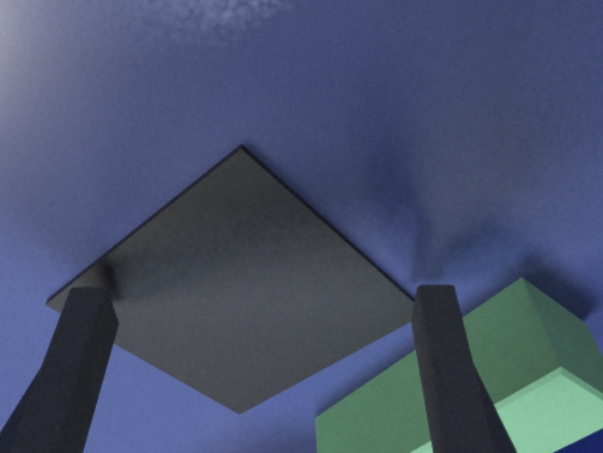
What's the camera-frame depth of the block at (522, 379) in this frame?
About 13.2 cm.
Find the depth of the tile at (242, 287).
It's 14.4 cm away.
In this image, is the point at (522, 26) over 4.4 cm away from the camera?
Yes.
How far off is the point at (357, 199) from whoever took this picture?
Roughly 13.1 cm from the viewpoint.
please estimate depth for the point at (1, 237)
Roughly 13.5 cm from the viewpoint.
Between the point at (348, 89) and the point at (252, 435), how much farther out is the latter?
Something like 7.8 cm.
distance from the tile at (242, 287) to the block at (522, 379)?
approx 6.7 cm
